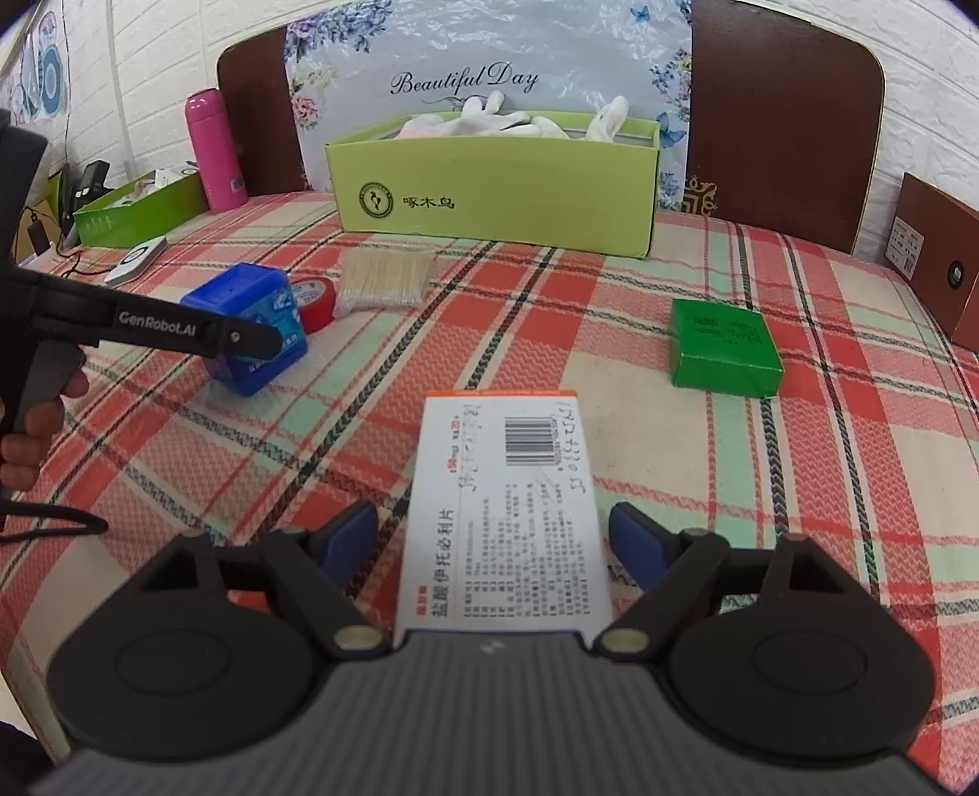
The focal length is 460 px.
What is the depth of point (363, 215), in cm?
37.7
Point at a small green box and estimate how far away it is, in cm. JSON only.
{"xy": [722, 349], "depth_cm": 21.7}
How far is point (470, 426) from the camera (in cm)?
18.3
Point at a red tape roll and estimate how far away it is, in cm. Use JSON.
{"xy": [314, 294], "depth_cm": 28.2}
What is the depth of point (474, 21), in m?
0.356
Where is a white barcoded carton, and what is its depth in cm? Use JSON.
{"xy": [505, 537], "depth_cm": 14.5}
